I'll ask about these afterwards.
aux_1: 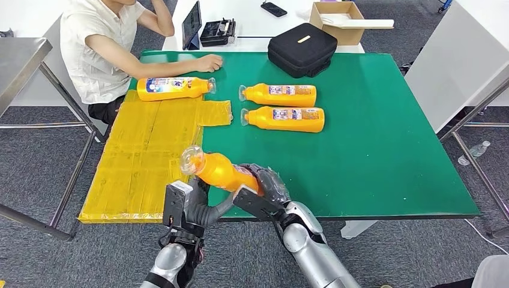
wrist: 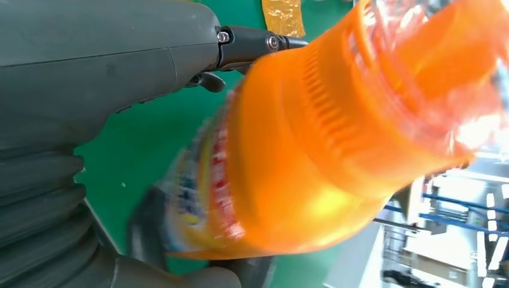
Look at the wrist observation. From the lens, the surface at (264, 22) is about 17.2 inches away.
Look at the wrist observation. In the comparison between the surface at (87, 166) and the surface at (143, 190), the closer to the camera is the surface at (87, 166).
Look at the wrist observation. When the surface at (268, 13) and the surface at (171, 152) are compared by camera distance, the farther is the surface at (268, 13).
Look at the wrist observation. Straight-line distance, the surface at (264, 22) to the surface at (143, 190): 12.9 inches.
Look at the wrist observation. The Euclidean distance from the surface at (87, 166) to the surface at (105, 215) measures 2.1 inches.
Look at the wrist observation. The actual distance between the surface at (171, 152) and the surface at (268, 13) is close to 11.5 inches.
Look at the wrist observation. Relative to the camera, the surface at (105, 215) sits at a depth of 10.2 inches.
